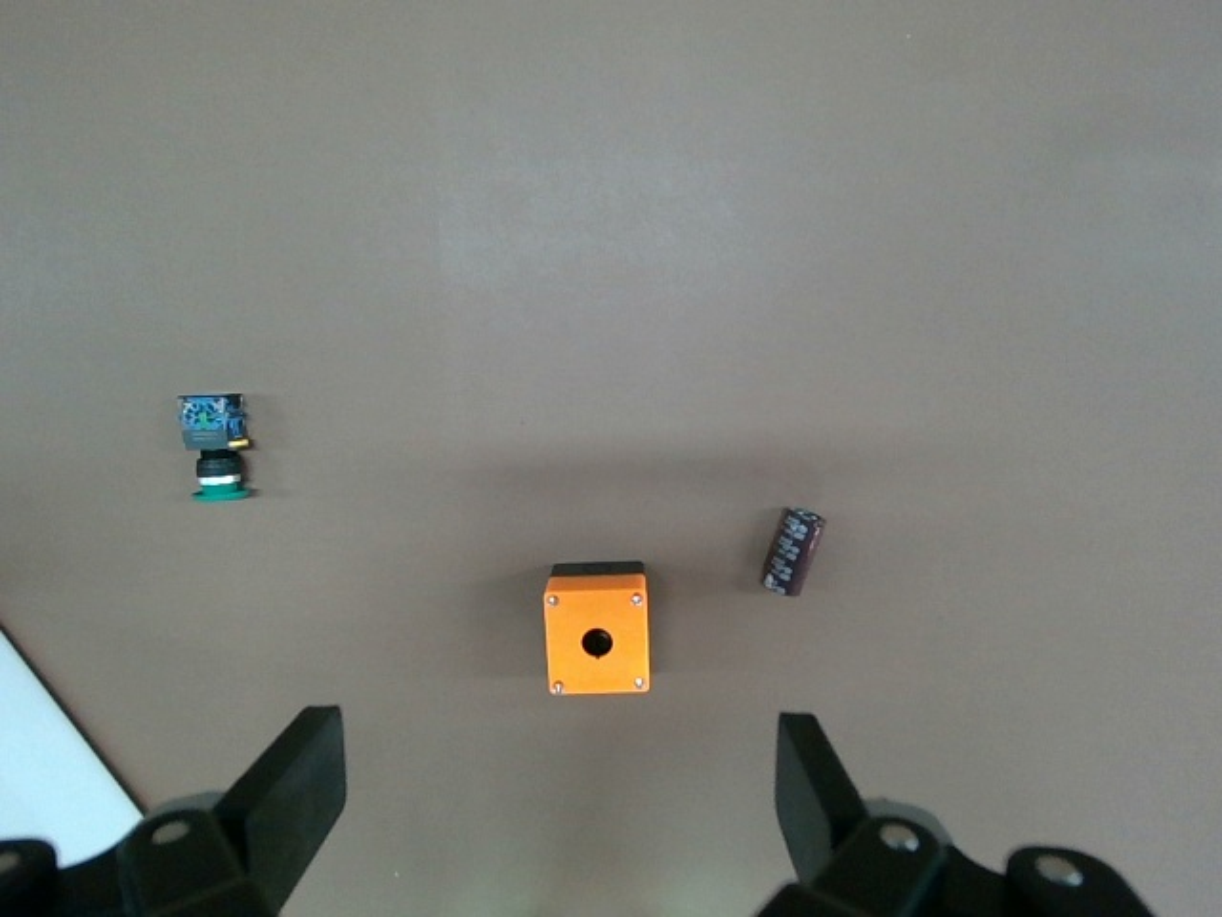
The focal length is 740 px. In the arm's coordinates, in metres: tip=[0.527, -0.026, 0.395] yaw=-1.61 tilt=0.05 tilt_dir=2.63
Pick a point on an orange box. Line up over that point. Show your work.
Orange box: at (596, 602)
Spot straight below the gripper: (608, 456)
Gap right in the picture ~ -0.007 m
Gap up in the picture ~ -0.094 m
Picture right, in the arm's axes = (cos(yaw), sin(yaw)) = (cos(-1.61), sin(-1.61)) = (-0.039, -0.999)
Picture up, in the arm's axes = (-sin(yaw), cos(yaw)) = (0.999, -0.039)
Move = gap right * picture right + gap up * picture up = -0.007 * (-0.039, -0.999) + (-0.094) * (0.999, -0.039) = (-0.094, 0.011) m
Goal = tip + move = (0.527, -0.026) + (-0.094, 0.011) = (0.433, -0.015) m
Distance to move = sqrt((-0.094)**2 + 0.011**2) = 0.095 m
Lined up to begin with (within 0.02 m)? 0.095 >= 0.02, so no
